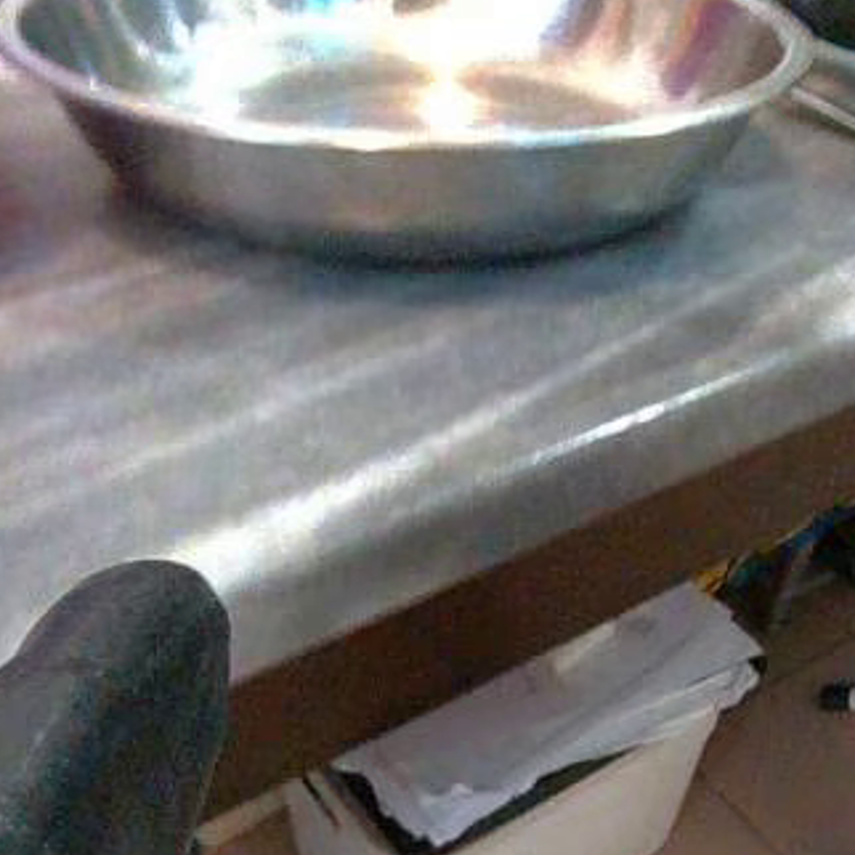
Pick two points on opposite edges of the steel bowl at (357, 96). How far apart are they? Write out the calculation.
Physical size ≈ 12.5 cm
Edges: (59, 96), (774, 96)
Size in pixels = 774 - 59 = 715 px
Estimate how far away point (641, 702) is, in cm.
76.0
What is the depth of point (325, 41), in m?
0.257
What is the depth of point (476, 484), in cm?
15.7
